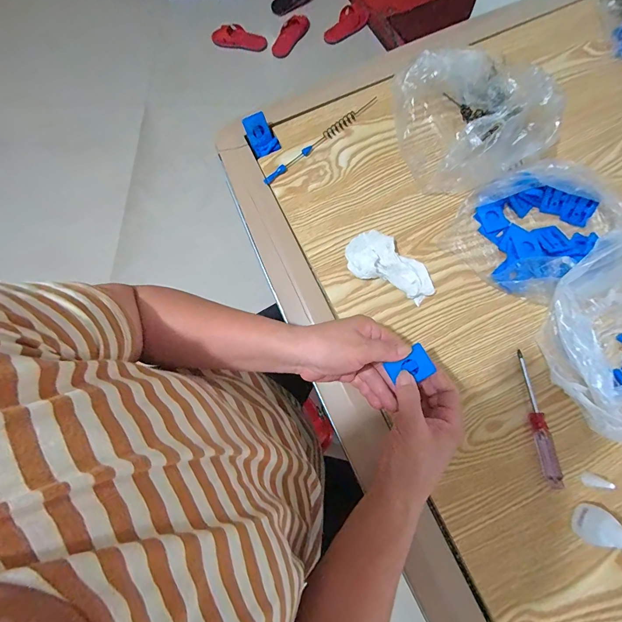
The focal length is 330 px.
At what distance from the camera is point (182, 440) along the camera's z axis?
23.5 cm

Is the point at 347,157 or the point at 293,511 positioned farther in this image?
the point at 347,157

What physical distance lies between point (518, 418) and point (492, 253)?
0.699 feet

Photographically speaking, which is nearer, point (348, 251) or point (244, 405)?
point (244, 405)

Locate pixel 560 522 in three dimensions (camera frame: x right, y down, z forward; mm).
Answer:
(274, 231, 356)

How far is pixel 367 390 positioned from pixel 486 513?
19.7cm

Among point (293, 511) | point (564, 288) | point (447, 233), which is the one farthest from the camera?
point (447, 233)

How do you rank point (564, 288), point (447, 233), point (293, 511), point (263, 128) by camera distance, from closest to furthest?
point (293, 511), point (564, 288), point (447, 233), point (263, 128)

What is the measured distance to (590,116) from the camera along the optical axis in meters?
0.492

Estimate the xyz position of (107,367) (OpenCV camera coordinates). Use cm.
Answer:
(-14.2, 3.9, 23.4)

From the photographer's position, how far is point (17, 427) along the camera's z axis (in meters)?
0.168

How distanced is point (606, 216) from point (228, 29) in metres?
1.962

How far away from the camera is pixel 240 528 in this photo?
0.787 feet

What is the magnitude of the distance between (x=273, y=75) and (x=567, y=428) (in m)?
2.095

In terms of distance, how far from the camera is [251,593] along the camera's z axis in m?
0.225

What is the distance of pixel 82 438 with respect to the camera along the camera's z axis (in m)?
0.187

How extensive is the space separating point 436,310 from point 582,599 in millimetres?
335

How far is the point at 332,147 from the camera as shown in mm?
493

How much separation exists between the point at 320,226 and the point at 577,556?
48.2cm

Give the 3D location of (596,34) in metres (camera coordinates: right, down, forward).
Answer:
(0.464, -0.449, 0.520)

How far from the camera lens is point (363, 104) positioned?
51.0 centimetres

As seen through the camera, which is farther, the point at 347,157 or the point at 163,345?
the point at 347,157

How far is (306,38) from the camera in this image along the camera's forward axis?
5.562 ft
